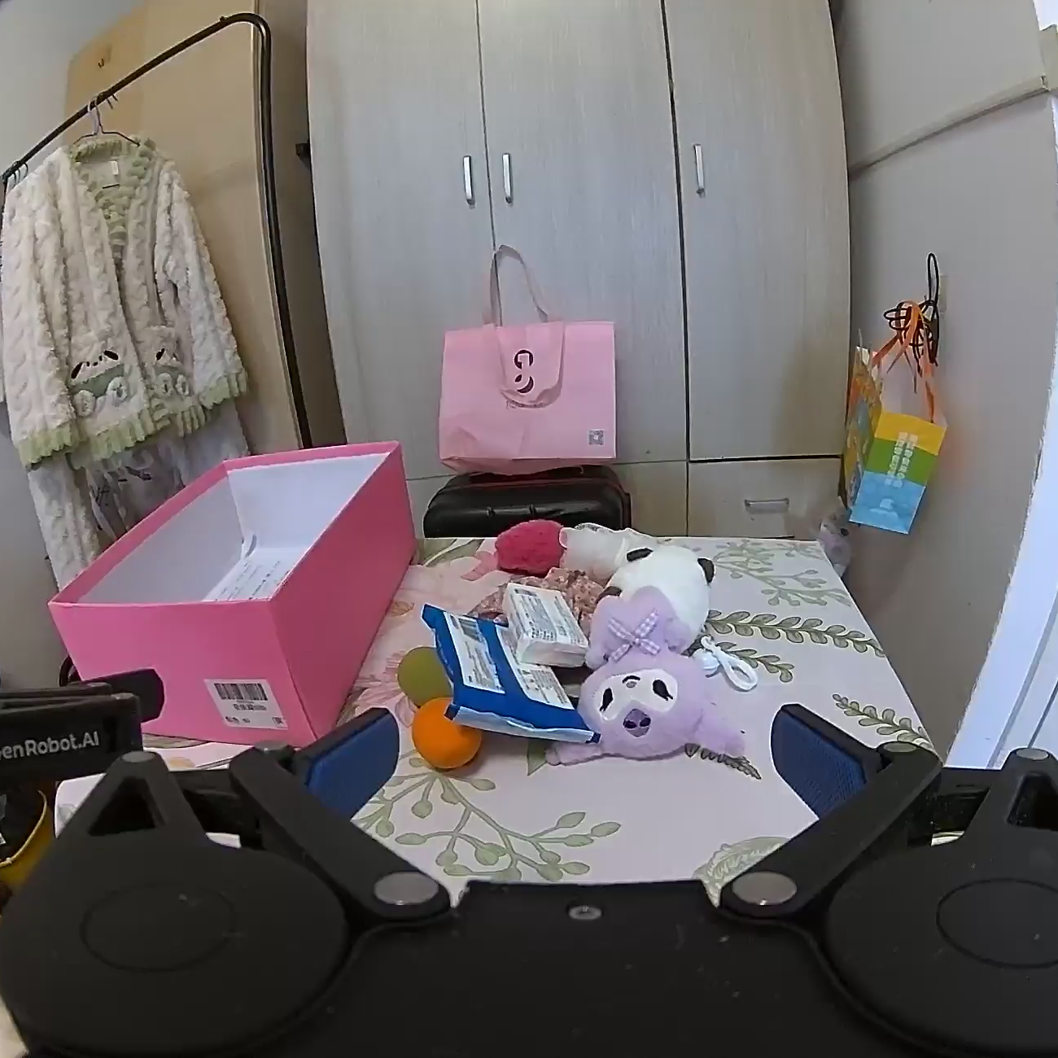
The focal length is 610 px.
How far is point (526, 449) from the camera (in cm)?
104.6
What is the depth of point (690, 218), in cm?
98.9
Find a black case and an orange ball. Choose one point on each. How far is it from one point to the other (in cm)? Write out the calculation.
Black case: pixel (476, 504), depth ~ 105.4 cm
Orange ball: pixel (440, 740), depth ~ 31.2 cm
Gap across the image ~ 24.1 cm
Depth gap = 105.4 - 31.2 = 74.2 cm
Distance = sqrt(gap across the image**2 + depth gap**2) = sqrt(24.1**2 + 74.2**2) = 78.0 cm
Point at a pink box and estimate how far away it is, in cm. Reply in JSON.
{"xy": [268, 608], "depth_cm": 29.3}
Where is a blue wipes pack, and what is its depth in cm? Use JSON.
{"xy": [503, 696], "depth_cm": 31.6}
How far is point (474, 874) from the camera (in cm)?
26.8
